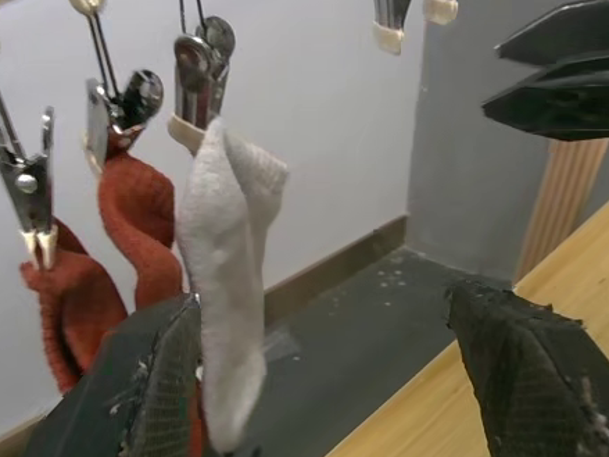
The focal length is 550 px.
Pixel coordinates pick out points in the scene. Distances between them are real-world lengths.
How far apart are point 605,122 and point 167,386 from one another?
0.14 meters

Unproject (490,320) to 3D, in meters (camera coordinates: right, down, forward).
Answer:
(0.029, 0.015, 0.087)

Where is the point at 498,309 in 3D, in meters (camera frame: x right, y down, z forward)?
(0.030, 0.013, 0.087)

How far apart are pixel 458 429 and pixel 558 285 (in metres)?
0.15

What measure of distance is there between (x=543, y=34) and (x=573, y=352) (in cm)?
19.9

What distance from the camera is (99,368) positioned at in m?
0.07

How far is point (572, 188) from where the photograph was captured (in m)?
0.55

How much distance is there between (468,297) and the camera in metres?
0.10

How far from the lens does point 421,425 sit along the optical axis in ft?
1.01

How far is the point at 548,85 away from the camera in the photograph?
0.15m

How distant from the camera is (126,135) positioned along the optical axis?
0.22 meters

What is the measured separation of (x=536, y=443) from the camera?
2.86 inches

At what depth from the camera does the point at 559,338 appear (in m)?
0.07

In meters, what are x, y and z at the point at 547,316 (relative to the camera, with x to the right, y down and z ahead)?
(0.035, 0.013, 0.080)

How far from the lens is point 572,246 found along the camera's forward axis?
428 millimetres

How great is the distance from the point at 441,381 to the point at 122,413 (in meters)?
0.30
